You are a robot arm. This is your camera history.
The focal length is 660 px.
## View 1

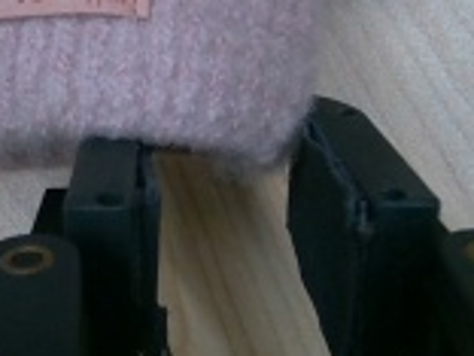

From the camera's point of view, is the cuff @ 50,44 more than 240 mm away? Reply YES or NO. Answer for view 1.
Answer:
NO
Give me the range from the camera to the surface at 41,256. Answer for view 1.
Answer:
~69 mm
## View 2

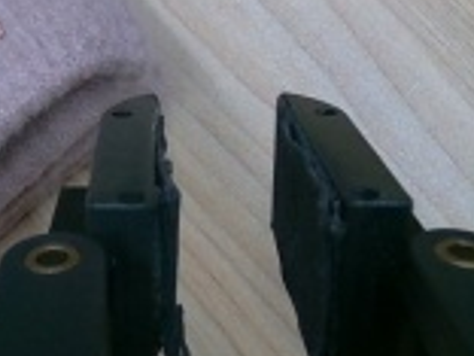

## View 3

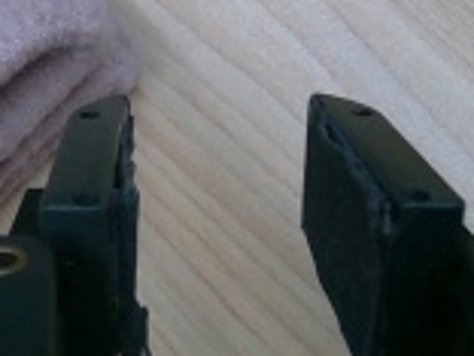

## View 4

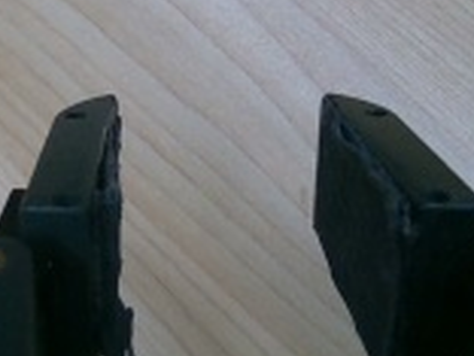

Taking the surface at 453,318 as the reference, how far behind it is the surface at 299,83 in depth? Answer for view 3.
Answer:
~94 mm
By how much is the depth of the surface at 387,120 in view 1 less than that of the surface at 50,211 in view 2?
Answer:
23 mm
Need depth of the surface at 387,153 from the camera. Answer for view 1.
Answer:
~85 mm
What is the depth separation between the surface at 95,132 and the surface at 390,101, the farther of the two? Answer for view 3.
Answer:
~82 mm
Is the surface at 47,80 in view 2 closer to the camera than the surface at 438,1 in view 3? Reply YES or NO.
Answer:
YES
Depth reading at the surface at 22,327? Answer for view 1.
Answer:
~59 mm
